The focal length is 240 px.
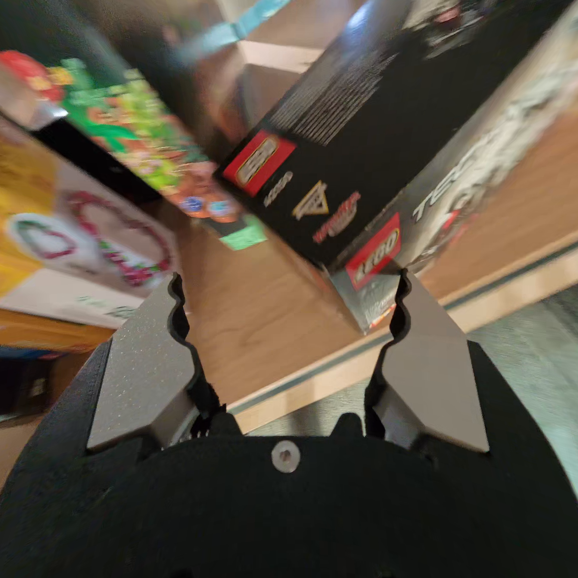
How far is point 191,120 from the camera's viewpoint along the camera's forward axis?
0.191 meters

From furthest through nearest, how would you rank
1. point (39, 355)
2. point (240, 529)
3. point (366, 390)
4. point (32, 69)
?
point (39, 355) > point (32, 69) > point (366, 390) > point (240, 529)

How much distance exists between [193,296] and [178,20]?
0.269 m

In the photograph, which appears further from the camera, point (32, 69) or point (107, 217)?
point (107, 217)

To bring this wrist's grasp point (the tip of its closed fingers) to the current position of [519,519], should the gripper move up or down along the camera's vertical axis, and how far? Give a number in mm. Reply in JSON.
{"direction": "down", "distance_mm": 57}

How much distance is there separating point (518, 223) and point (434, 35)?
161 millimetres

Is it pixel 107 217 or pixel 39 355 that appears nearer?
pixel 107 217

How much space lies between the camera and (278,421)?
0.864 m

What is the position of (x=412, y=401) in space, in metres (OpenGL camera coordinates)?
(0.033, -0.030, -0.064)

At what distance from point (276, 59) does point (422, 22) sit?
40.2cm

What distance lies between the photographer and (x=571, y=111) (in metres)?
0.204

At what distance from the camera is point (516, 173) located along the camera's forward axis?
0.205 metres

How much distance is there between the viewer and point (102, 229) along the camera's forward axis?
0.778 ft

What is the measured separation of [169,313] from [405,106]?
12.3 cm

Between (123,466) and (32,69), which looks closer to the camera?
(123,466)

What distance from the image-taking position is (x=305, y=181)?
102mm

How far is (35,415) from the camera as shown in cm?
32.2

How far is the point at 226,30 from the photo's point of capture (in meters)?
0.360

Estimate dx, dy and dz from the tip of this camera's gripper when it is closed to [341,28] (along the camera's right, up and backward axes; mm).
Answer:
(78, 376, -211)

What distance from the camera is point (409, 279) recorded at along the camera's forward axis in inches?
4.50

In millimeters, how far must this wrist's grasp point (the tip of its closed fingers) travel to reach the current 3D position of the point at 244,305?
131

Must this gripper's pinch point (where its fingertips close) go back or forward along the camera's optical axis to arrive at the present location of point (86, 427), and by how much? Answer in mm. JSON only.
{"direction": "back", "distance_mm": 95}

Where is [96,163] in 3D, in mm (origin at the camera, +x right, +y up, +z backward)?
(-264, 171, -332)

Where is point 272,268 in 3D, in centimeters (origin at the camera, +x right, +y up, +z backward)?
(-1.8, 2.3, -27.0)

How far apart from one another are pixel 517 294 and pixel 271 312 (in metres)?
0.741

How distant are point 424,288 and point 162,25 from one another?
27.9 centimetres

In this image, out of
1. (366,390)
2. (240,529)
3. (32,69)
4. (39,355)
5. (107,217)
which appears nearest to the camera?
(240,529)
